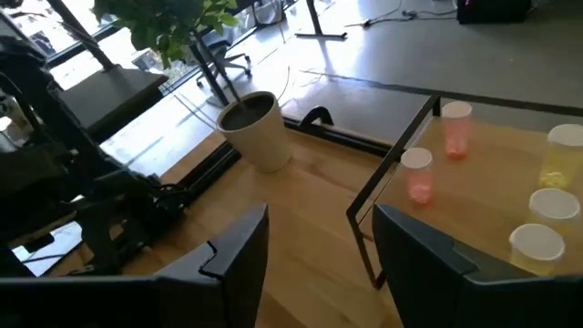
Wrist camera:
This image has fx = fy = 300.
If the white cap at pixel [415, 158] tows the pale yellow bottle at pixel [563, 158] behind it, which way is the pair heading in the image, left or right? Left
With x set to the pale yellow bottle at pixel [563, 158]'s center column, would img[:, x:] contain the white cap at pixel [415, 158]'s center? No
